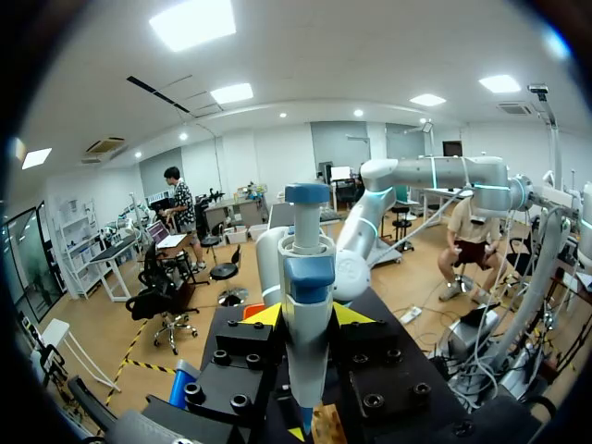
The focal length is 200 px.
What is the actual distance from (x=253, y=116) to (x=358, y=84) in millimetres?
2182

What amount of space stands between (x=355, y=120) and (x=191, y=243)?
5.180m

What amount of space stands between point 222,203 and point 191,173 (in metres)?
1.801

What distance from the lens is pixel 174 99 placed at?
1831 millimetres

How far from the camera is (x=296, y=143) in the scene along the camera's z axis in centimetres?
490.0

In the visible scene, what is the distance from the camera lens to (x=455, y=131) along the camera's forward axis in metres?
4.341

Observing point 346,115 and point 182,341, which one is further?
point 346,115

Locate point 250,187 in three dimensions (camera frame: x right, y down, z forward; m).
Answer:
(-1.146, -0.922, 3.945)

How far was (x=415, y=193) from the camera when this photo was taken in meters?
4.039

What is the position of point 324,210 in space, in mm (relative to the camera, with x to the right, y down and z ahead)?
(202, -216, 2035)

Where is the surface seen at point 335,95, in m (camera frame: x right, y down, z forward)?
(0.589, -2.623, 3.113)

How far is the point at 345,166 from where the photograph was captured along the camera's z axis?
210.06 inches

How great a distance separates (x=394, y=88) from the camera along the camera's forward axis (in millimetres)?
2555

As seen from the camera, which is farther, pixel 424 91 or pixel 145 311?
pixel 424 91

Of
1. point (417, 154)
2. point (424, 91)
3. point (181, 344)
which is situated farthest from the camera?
point (417, 154)

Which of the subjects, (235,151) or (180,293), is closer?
(180,293)

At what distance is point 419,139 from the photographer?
5313 millimetres

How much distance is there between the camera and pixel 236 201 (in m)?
3.961

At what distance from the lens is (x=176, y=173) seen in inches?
85.99

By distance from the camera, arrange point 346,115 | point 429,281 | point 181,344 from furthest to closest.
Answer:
point 346,115 > point 429,281 > point 181,344

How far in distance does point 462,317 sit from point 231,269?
2.101m

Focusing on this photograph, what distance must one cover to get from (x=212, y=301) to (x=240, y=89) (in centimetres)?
284.4

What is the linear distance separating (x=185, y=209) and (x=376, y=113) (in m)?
4.648
